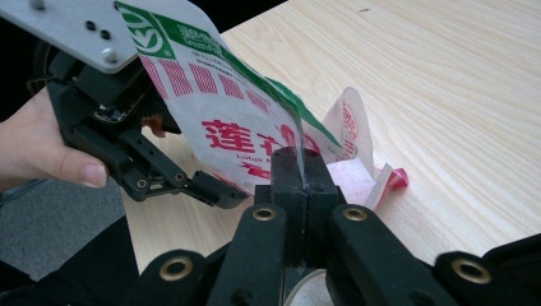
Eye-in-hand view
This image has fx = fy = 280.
(1) Could you estimate how far the spot at (153, 120) is from the camera?
Solution: Looks like 20.8 centimetres.
(2) The spot at (44, 167) and the spot at (262, 152): which one is nearer to the camera?
Solution: The spot at (262, 152) is nearer the lens.
(3) Let me know the depth of the spot at (160, 177).
Solution: 17.5 centimetres or so.
(4) I'd like the distance from the camera to the spot at (185, 163).
Solution: The spot at (185, 163) sits about 29.1 centimetres away.
(5) Between the spot at (44, 167) and the spot at (185, 163), what's the distance?
Solution: ~12.6 centimetres
(6) Can you tell if the spot at (51, 163) is more than 40 centimetres away from the camera? (yes/no)
Solution: No
